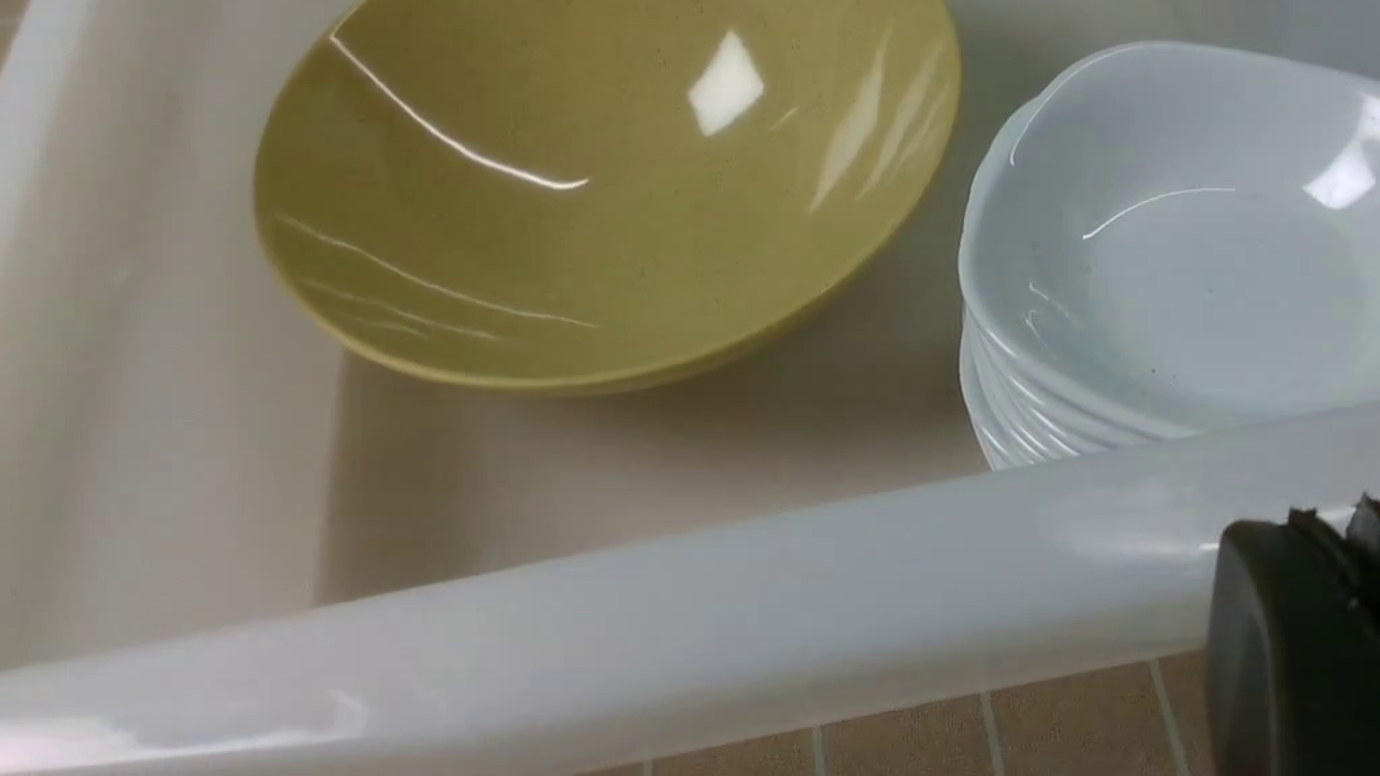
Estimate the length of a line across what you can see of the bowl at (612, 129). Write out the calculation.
Real span ≈ 21.8 cm
Edges: (257, 229), (958, 54)
Span in the image = sqrt((958 - 257)^2 + (229 - 54)^2) = 723 px
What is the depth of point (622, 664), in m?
0.211
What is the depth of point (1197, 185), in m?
0.348
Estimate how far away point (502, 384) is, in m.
0.319
